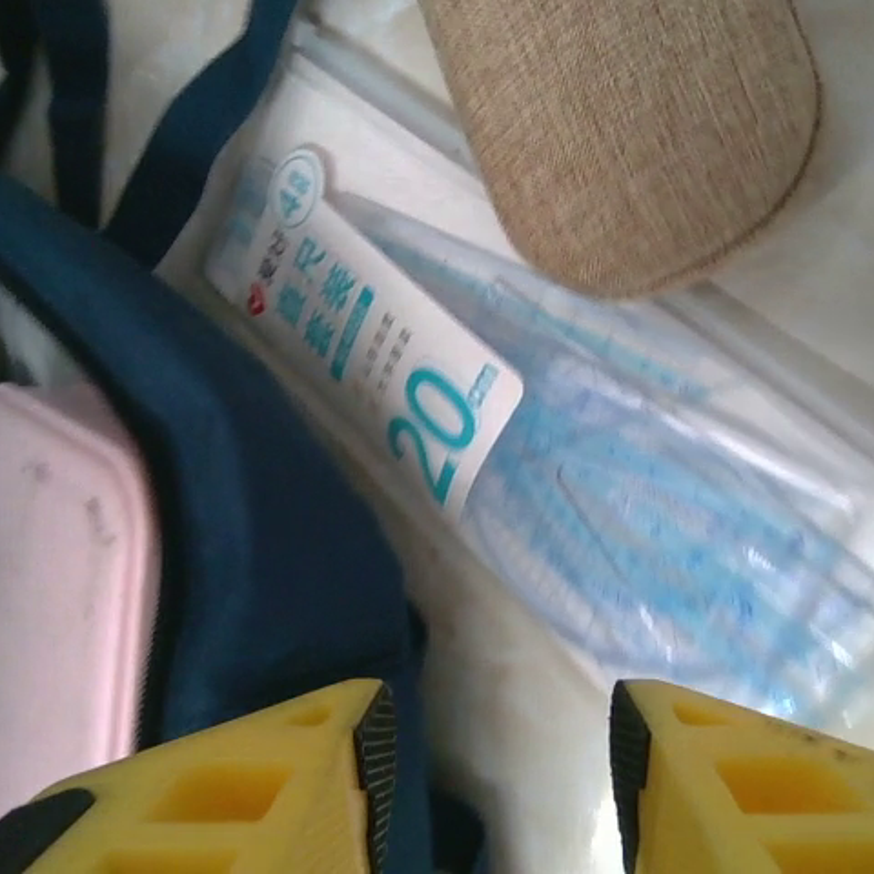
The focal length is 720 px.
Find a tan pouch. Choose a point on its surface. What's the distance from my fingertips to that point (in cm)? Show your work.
Where the fingertips would meet: pixel (504, 715), depth ≈ 9.3 cm
Tan pouch: pixel (641, 132), depth ≈ 11.9 cm
Ahead = object depth - fingertip depth = 11.9 - 9.3 = 2.6 cm
Right of the fingertips ≈ 2.3 cm
Down from the fingertips ≈ -8.8 cm
Distance = √(ahead² + right² + down²) = √(2.6² + 2.3² + (-8.8)²) = 9.5 cm
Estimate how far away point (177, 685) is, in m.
0.150
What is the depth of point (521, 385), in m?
0.165
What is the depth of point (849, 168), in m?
0.131
